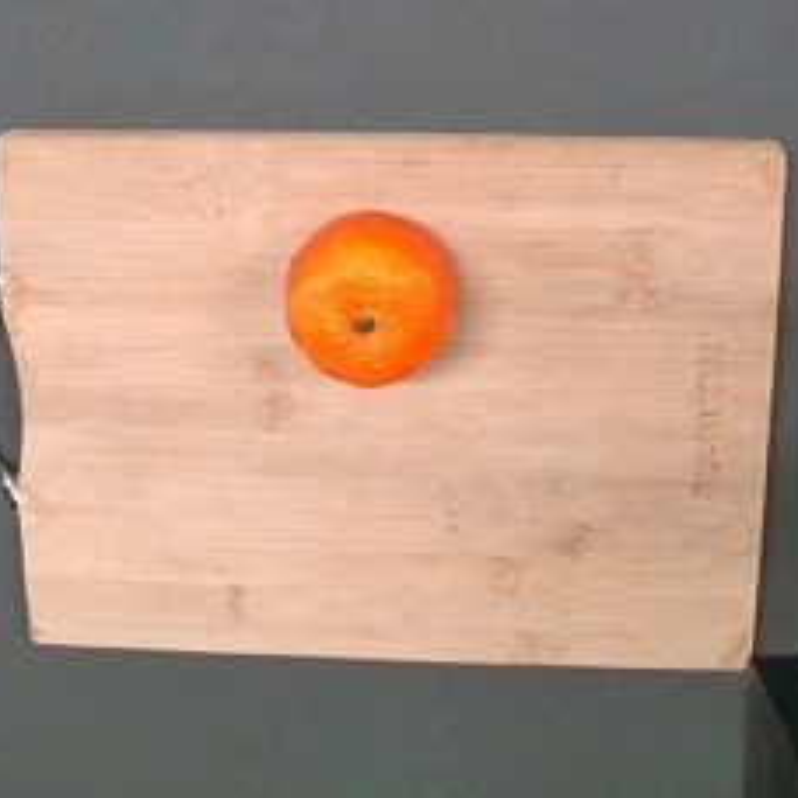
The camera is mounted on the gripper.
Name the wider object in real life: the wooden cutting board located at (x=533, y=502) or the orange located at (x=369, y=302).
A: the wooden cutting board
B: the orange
A: the wooden cutting board
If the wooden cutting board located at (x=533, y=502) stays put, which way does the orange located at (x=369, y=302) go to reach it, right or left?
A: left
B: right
B: right
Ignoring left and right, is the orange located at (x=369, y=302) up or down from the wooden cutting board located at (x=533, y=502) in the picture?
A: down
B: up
B: up
